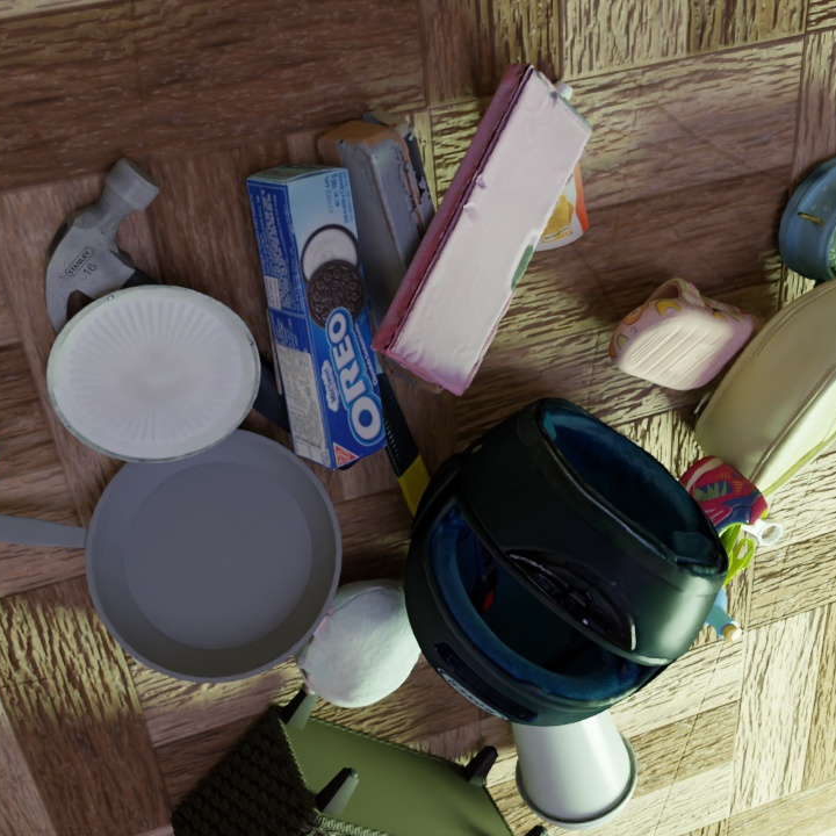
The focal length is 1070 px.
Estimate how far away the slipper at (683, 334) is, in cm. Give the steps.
Edges: (628, 313), (727, 364)
True span parallel to the image plane ≈ 9.8 cm
Span in the image = √((727 − 628)² + (364 − 313)²) = 111 px
Depth = focal length × true span ÷ span in the image = 1070 × 9.8 ÷ 111 = 94.5 cm
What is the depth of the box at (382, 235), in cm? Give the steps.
Edges: (326, 132), (386, 314)
True span parallel to the image plane ≈ 14.7 cm
Span in the image = √((386 − 326)² + (314 − 132)²) = 192 px
Depth = focal length × true span ÷ span in the image = 1070 × 14.7 ÷ 192 = 81.9 cm
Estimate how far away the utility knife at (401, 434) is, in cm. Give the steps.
Edges: (377, 377), (422, 495)
True span parallel to the image plane ≈ 11.0 cm
Span in the image = √((422 − 377)² + (495 − 377)²) = 126 px
Depth = focal length × true span ÷ span in the image = 1070 × 11.0 ÷ 126 = 93.4 cm
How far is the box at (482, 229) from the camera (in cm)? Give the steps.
Edges: (559, 85), (413, 376)
True span parallel to the image plane ≈ 24.0 cm
Span in the image = √((559 − 413)² + (376 − 85)²) = 326 px
Depth = focal length × true span ÷ span in the image = 1070 × 24.0 ÷ 326 = 78.8 cm
